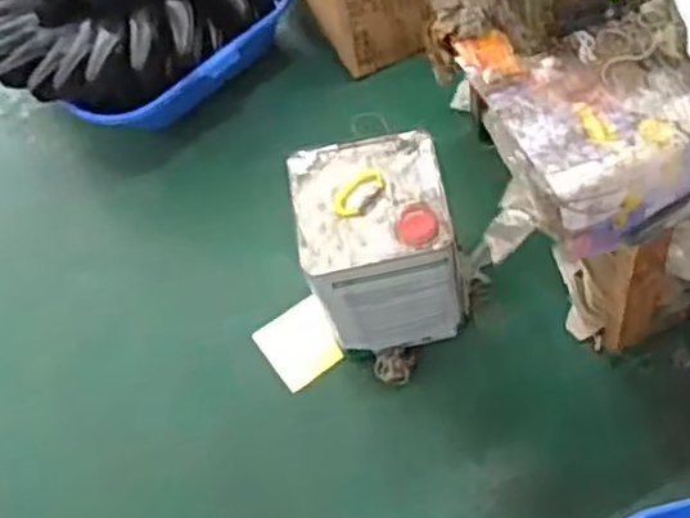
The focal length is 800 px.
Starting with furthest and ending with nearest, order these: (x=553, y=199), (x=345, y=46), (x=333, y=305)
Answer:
1. (x=345, y=46)
2. (x=333, y=305)
3. (x=553, y=199)

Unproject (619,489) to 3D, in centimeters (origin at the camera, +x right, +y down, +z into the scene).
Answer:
(47.3, 40.0, 134.9)

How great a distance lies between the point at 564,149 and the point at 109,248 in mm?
1304

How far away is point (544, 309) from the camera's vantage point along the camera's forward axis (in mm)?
1468

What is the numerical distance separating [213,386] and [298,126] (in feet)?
1.93

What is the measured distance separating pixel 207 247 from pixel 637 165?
4.044 ft

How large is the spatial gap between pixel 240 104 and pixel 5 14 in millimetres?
470

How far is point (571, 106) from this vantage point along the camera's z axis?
2.852 ft

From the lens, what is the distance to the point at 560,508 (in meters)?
1.34

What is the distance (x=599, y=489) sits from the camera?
1.35 meters

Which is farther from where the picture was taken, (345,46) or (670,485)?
(345,46)

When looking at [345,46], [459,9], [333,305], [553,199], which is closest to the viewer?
[553,199]

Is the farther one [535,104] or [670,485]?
[670,485]

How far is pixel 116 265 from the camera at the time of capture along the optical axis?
193.0 centimetres

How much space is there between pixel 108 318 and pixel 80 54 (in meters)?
0.60

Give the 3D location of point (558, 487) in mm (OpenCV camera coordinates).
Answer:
(368, 396, 1371)

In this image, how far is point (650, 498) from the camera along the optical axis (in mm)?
1333

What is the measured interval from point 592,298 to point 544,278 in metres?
0.11

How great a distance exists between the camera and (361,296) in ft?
4.22

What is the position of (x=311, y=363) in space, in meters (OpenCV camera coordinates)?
(-0.050, 0.186, 1.519)

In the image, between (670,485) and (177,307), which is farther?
(177,307)

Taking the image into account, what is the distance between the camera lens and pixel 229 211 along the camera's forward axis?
1.89m

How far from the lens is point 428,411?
1.52m
